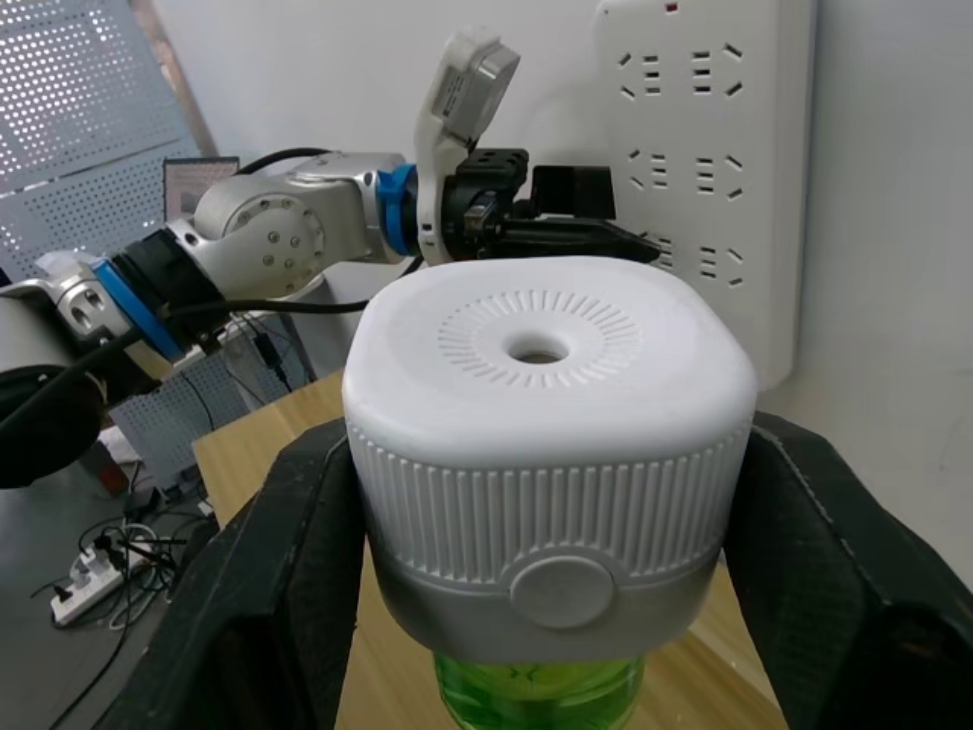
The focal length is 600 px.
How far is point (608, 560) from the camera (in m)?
0.07
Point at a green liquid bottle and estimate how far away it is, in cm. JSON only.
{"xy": [589, 695], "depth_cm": 9.1}
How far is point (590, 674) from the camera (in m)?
0.09
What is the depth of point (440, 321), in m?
0.09
